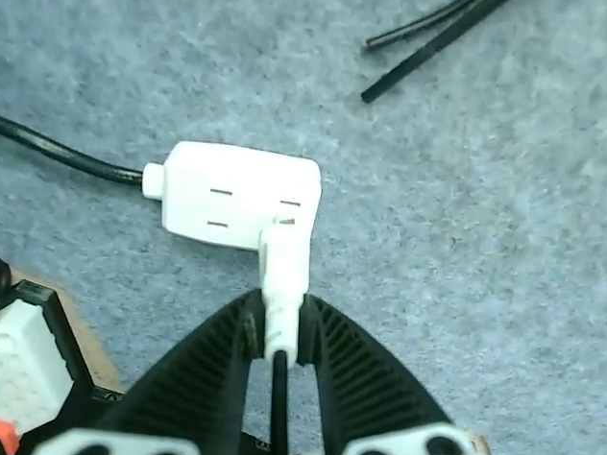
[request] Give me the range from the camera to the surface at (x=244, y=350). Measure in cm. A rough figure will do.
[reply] Approximately 11 centimeters.
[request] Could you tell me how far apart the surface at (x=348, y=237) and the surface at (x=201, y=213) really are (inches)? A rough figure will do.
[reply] Around 2 inches.
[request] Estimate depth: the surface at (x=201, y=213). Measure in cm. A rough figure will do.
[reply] About 14 centimeters from the camera.
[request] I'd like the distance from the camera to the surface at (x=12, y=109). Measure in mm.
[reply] It's 140 millimeters away.
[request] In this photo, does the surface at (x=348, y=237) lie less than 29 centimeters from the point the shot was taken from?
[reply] yes
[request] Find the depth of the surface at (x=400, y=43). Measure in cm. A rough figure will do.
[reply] The surface at (x=400, y=43) sits about 13 centimeters away.
